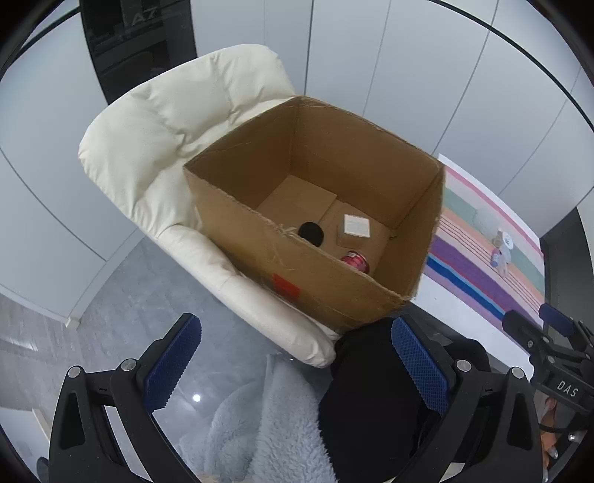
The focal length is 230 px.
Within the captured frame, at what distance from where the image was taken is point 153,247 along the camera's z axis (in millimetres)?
897

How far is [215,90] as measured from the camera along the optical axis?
0.378m

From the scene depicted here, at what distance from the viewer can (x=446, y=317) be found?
364mm

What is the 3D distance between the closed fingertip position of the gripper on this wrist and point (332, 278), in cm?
10.4

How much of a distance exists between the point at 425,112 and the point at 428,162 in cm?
92.7

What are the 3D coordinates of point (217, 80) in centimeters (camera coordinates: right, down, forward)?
(-16.9, -37.0, 37.0)

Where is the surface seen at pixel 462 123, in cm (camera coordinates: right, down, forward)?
(84.8, -64.9, 78.7)

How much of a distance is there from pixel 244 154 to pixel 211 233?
0.452 feet

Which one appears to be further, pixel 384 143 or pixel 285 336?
pixel 384 143

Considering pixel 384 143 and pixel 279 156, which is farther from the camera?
pixel 279 156

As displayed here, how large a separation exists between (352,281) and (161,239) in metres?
0.309

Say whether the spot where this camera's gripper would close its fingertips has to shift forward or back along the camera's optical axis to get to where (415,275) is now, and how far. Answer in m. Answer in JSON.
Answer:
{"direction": "forward", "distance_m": 0.088}

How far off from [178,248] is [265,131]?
0.240m

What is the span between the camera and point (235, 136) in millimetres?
292

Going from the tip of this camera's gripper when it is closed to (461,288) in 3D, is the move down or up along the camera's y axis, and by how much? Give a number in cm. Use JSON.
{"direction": "down", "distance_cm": 4.4}

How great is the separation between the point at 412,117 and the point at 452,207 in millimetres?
804

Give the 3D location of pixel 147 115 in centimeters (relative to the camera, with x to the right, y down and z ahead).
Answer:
(-26.4, -24.1, 28.9)

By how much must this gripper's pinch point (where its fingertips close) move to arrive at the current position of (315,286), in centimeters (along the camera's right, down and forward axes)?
(2.4, 0.7, 13.8)

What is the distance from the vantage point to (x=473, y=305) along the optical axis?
37.3 cm

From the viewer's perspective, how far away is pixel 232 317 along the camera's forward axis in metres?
0.786

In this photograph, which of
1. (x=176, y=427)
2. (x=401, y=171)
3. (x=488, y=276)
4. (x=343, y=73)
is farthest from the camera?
(x=343, y=73)

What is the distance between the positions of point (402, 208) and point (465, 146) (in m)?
0.935

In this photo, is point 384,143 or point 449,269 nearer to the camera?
point 384,143

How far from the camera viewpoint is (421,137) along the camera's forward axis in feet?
3.362

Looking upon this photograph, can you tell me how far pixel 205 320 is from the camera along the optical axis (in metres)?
0.772

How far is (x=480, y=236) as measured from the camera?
45.7cm

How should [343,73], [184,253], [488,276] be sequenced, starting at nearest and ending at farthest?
[184,253] < [488,276] < [343,73]
